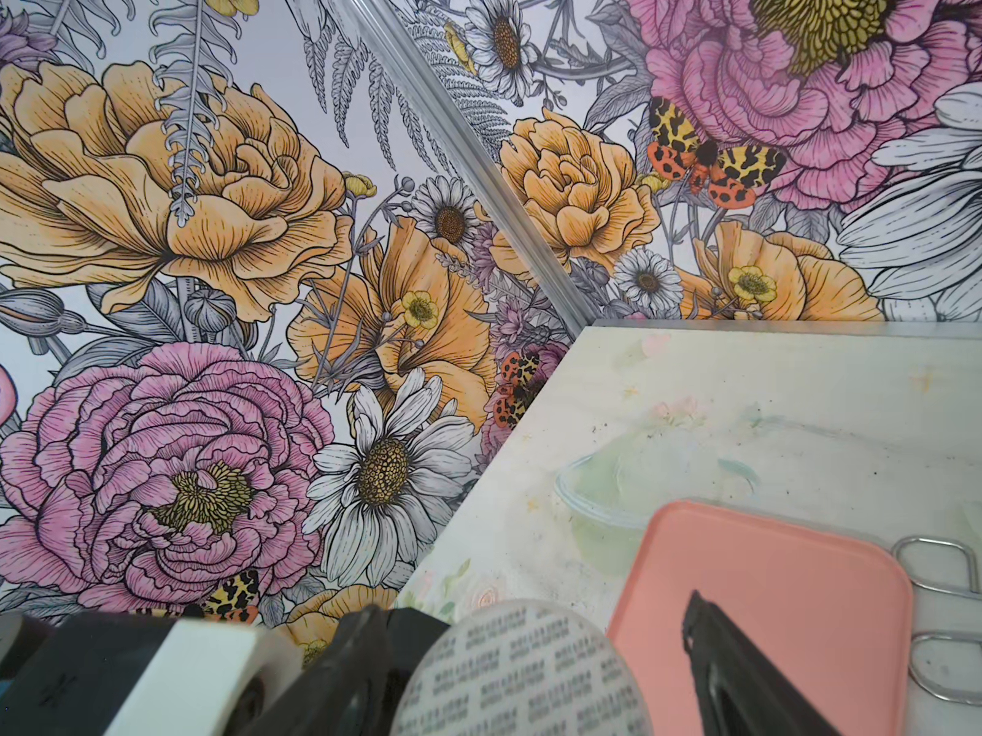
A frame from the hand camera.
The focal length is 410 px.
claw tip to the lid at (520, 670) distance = 0.011 m
